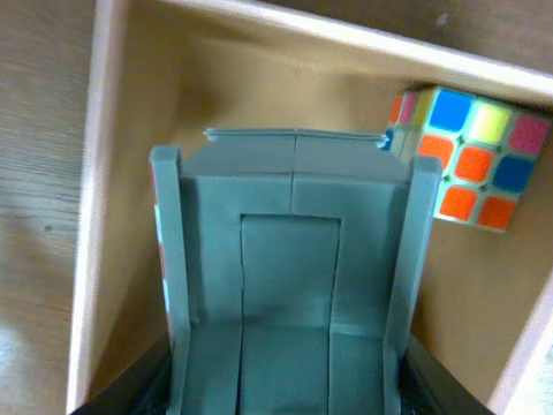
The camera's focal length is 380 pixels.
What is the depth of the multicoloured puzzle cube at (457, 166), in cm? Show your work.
True span ≈ 5.7 cm
Endpoints: (444, 218), (477, 95)
Apparent span = √((477 − 444)² + (218 − 95)²) = 127 px
Distance = focal length × true span ÷ apparent span = 380 × 5.7 ÷ 127 = 17.1 cm
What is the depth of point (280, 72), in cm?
21.8
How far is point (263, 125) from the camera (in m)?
0.226
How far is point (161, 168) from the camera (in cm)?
6.2
